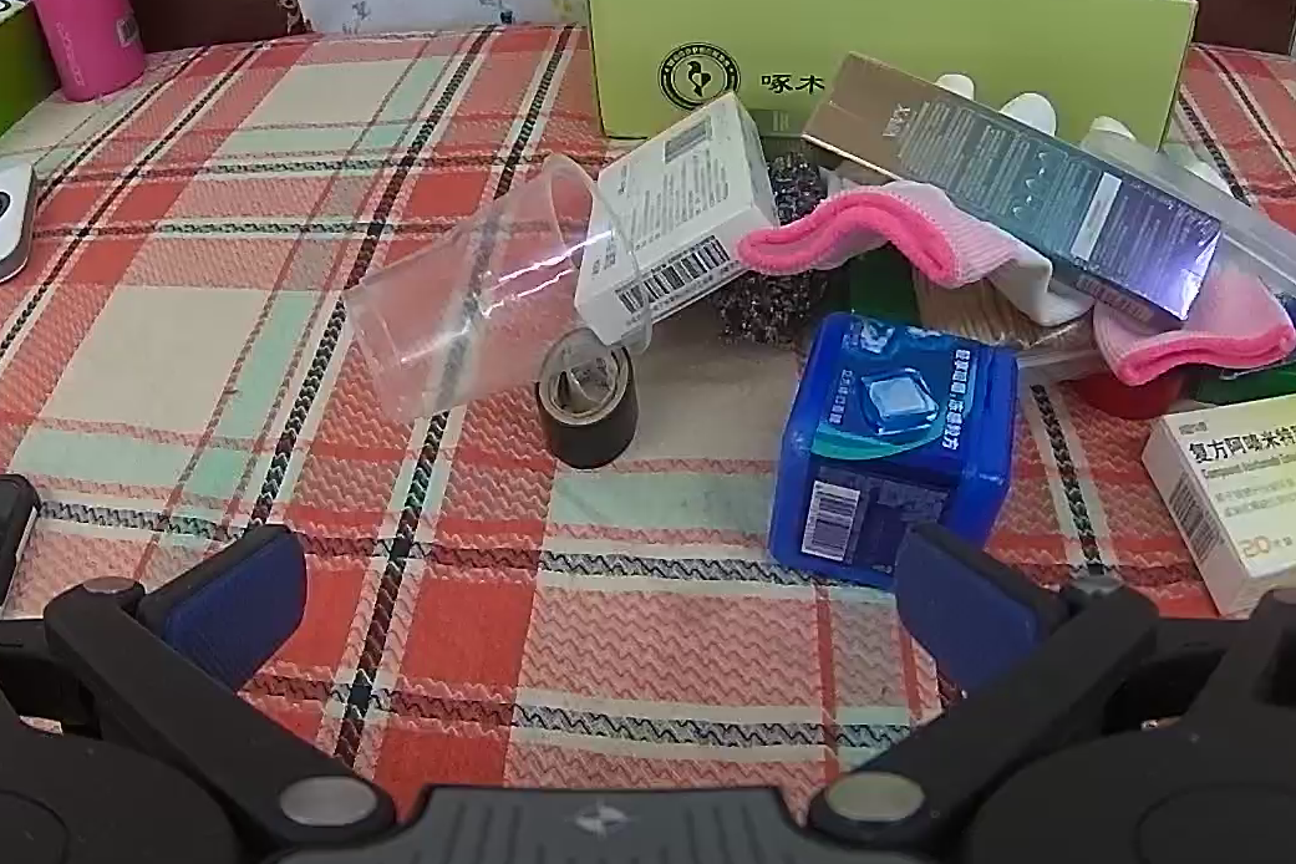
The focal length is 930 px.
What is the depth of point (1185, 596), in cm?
22.2
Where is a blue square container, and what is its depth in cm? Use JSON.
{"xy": [890, 440], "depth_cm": 21.2}
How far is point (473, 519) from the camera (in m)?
0.268
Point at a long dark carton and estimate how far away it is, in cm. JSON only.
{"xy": [1021, 178], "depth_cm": 27.5}
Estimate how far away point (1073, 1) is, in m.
0.341
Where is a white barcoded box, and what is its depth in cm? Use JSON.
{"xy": [685, 217], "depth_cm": 29.5}
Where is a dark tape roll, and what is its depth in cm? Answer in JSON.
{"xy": [588, 397], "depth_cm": 28.3}
